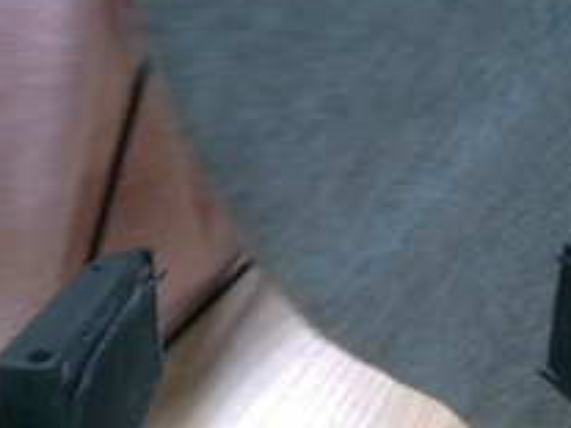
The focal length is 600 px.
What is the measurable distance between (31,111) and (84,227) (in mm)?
43

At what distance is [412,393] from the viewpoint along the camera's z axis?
0.247m

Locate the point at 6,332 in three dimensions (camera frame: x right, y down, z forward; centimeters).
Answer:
(-7.4, 3.2, 15.7)

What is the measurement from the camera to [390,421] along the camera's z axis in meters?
0.237

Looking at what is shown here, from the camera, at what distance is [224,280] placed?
0.913 ft

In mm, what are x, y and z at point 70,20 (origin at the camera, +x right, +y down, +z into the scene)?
(-42, -38, 120)

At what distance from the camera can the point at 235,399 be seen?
0.776 ft

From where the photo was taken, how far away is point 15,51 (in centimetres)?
12.0

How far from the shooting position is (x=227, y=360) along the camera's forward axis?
0.250 meters

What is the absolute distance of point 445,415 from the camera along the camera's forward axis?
0.241 meters

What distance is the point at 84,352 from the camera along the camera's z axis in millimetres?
76

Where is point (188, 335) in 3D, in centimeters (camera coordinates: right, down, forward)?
(-4.2, 5.3, 25.7)

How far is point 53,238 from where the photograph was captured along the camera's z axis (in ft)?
0.472
